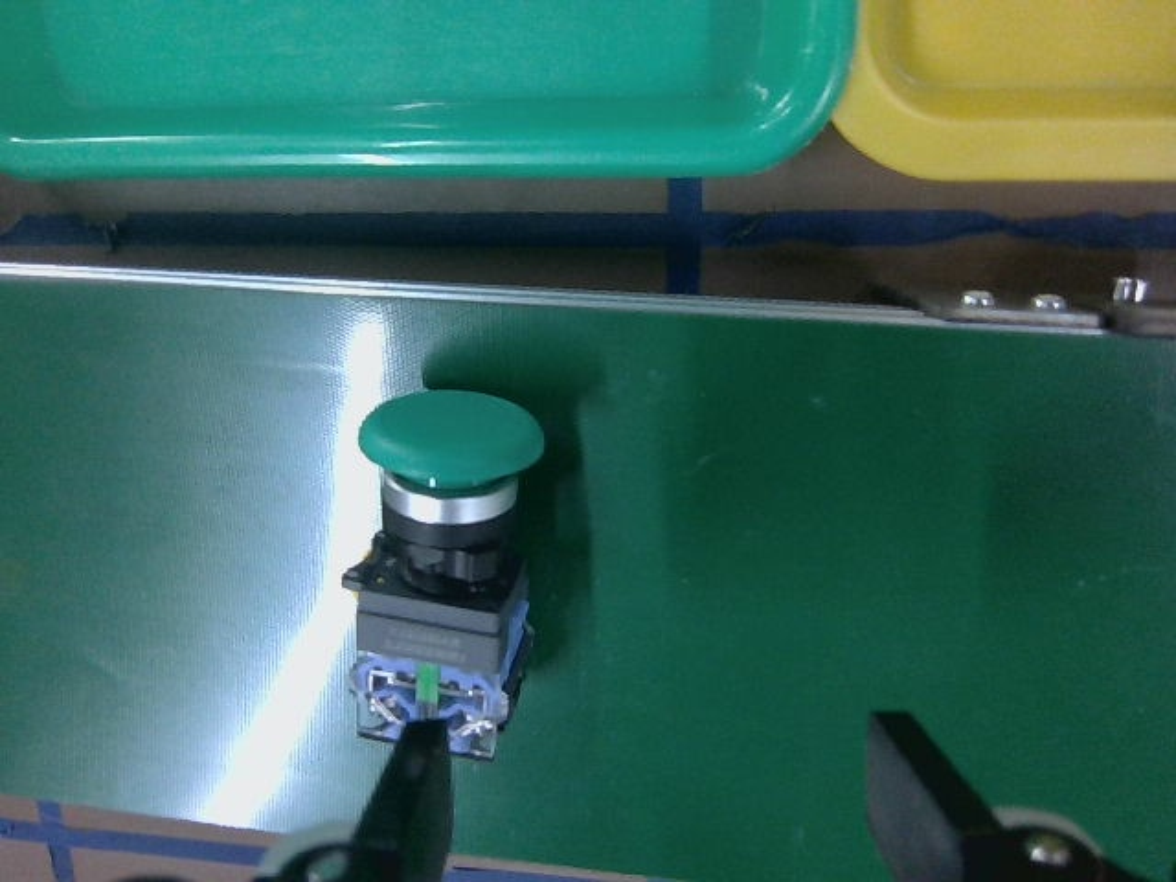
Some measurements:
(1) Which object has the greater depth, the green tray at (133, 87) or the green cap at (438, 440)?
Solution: Comparing the green cap at (438, 440) and the green tray at (133, 87), the more distant object is the green tray.
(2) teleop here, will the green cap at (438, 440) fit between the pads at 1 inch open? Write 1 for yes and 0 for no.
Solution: 0
